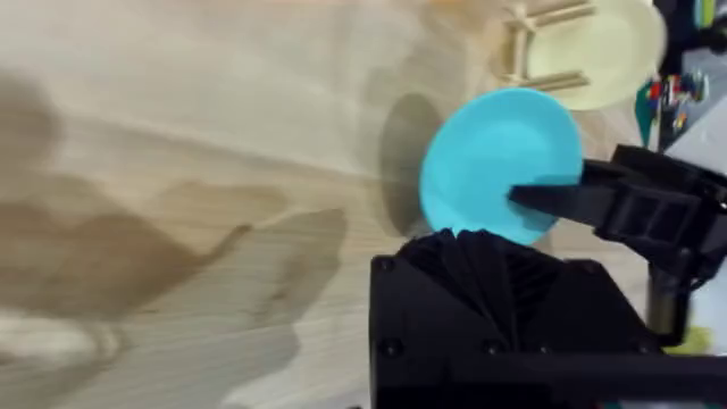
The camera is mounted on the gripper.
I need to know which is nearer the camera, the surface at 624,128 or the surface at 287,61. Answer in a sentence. Of the surface at 624,128 and the surface at 287,61, the lower depth value goes to the surface at 287,61.
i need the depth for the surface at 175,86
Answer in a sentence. The picture puts the surface at 175,86 at a depth of 0.179 m.
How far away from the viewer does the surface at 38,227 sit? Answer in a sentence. Along the camera's viewing axis, the surface at 38,227 is 0.149 m out.
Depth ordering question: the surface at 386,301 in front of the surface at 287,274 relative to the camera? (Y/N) Y
